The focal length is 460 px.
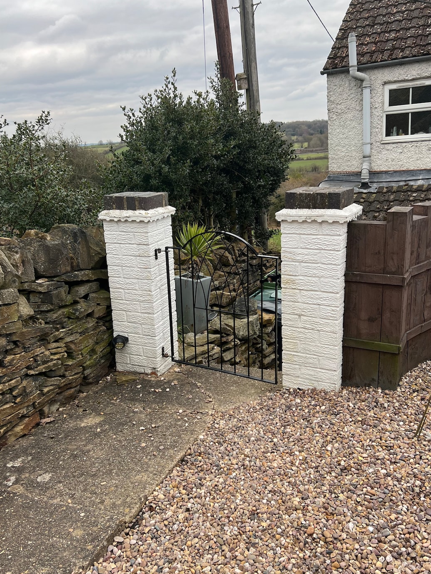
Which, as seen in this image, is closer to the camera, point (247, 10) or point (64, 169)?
point (64, 169)

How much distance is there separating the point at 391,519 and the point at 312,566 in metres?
0.52

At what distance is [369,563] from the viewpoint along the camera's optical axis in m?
2.13

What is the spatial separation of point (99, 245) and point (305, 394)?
7.10 ft

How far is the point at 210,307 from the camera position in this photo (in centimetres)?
648

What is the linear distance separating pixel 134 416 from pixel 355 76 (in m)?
8.10

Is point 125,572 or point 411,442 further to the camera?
point 411,442

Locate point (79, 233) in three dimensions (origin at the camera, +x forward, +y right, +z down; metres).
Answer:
(3.82, -1.13, -0.45)

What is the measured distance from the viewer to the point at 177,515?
8.24ft

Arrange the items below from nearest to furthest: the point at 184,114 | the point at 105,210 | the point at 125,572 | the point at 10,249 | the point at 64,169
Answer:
the point at 125,572 → the point at 10,249 → the point at 105,210 → the point at 64,169 → the point at 184,114

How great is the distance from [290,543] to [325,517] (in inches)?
10.5

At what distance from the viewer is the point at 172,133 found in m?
7.15

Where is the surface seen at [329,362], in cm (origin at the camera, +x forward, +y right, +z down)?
(362, 90, 60)

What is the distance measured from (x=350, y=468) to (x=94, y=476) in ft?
5.12

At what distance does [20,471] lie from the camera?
2.91 m

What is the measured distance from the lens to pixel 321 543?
2.26 meters

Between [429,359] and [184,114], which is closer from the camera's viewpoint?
[429,359]

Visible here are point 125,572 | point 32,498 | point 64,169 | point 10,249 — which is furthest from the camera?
point 64,169

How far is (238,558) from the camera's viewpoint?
2.21 metres

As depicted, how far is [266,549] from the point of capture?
2.25 metres

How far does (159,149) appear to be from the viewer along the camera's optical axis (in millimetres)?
7141

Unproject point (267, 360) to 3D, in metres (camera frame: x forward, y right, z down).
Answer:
(5.69, 0.64, 0.91)

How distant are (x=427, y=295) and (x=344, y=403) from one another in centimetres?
137
